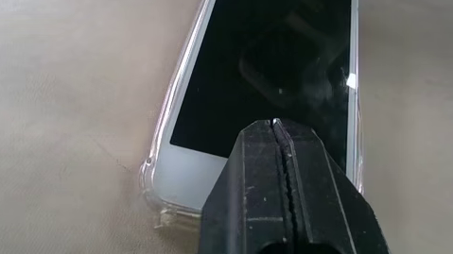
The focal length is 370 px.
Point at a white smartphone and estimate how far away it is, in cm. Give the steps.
Location: (282, 69)
Edge pixels: (180, 59), (356, 119)
Size in the image = sqrt((356 - 180)^2 + (119 - 59)^2) = 186 px
Real size ≈ 6.0 cm
Depth = focal length * real size / size in the image = 370 * 6.0 / 186 = 11.9 cm
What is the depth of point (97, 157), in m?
0.104
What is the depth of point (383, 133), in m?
0.121
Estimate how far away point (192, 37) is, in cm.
12.6
